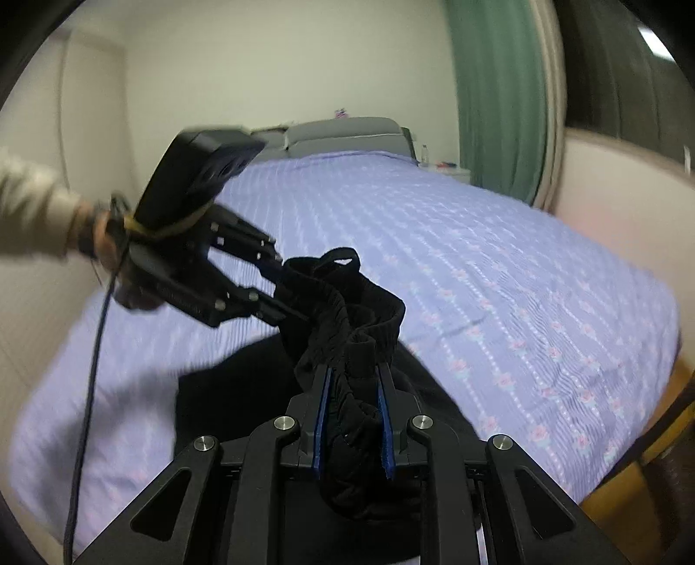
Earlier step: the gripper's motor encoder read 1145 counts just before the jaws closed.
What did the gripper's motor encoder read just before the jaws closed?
1145 counts

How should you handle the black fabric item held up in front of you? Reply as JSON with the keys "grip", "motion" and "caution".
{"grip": "pinch a thick fold of the fabric firmly", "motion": "lift slowly and keep it clear of the other gripper", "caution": "avoid stretching the cloth or catching it in the jaws"}

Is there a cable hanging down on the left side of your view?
Yes, a black one

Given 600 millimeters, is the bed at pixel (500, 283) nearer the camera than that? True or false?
True.

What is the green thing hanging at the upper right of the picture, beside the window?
A curtain

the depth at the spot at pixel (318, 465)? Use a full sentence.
Looking through the camera, the spot at pixel (318, 465) is about 63 millimeters away.

